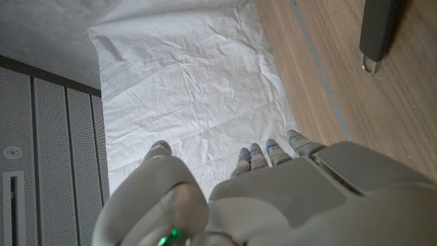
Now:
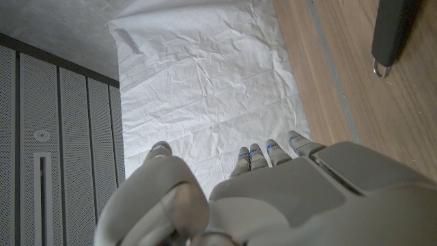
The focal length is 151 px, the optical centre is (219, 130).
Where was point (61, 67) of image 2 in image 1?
[35, 78]
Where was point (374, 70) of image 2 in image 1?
[363, 66]
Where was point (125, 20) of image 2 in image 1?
[106, 27]
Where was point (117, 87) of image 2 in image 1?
[99, 97]
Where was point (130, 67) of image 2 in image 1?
[112, 75]
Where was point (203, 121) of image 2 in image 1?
[192, 128]
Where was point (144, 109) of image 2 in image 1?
[129, 118]
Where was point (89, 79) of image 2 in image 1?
[69, 90]
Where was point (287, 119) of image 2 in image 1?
[276, 121]
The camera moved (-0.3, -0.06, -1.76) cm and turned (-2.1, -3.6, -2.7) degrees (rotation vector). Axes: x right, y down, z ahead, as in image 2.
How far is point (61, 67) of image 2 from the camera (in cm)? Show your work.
In image 1: (35, 78)
Lens distortion: small, but non-square pixels can throw off triangulation
Depth by eye ≈ 118.1 cm
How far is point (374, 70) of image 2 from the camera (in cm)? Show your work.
In image 1: (363, 66)
Lens distortion: small, but non-square pixels can throw off triangulation
Depth by eye ≈ 18.4 cm
